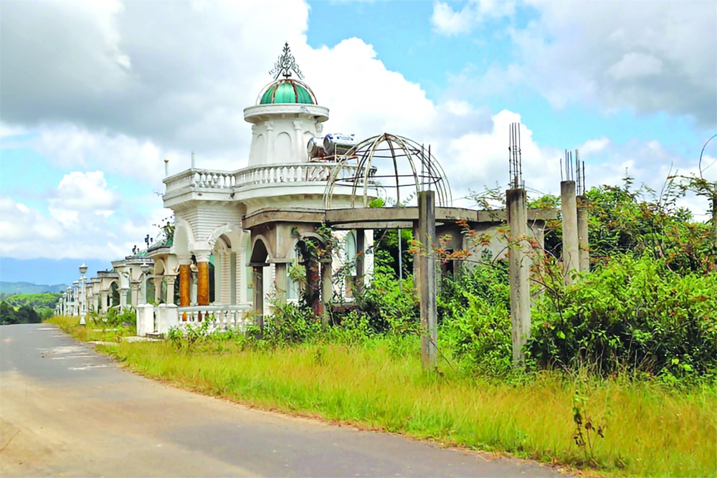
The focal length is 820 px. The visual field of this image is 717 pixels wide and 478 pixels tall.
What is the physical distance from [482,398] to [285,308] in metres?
7.53

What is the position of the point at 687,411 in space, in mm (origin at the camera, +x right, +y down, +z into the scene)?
(3201, 1683, 8023)

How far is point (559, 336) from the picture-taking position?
9875 mm

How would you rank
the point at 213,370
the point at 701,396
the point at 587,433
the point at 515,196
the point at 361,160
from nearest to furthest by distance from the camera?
the point at 587,433 → the point at 701,396 → the point at 515,196 → the point at 213,370 → the point at 361,160

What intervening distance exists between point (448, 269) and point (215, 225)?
33.4 ft

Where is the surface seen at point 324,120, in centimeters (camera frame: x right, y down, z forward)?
(-121, -422, 2938)

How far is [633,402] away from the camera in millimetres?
8516

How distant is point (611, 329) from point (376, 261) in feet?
28.3

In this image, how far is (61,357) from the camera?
19297 mm

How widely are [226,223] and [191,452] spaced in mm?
20030

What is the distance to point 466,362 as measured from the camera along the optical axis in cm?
1091

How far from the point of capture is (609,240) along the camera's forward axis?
15.3m

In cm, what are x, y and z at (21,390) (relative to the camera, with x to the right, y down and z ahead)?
(-537, 241, 1311)

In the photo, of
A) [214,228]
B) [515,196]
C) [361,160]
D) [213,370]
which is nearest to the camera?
[515,196]

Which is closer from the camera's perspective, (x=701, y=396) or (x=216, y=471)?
(x=216, y=471)

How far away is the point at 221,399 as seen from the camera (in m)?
11.2

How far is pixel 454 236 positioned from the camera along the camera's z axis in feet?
60.8

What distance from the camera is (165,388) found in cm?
1271

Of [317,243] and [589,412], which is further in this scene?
[317,243]

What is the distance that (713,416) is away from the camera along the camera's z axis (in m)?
7.84

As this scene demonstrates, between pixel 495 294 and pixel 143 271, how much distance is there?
28.4 meters

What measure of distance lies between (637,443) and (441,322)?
30.5ft
